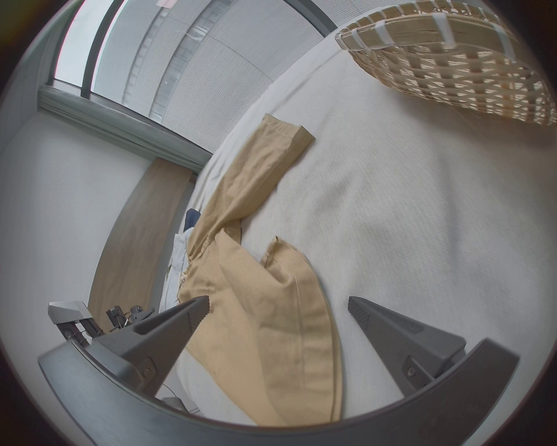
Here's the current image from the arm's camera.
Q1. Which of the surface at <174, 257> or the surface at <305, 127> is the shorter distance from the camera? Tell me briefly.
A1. Going with the surface at <305, 127>.

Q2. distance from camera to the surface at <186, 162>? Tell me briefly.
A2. It's about 121.4 cm away.

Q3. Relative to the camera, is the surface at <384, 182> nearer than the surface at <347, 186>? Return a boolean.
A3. true

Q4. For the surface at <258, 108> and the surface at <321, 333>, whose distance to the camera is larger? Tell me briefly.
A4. The farther one is the surface at <258, 108>.

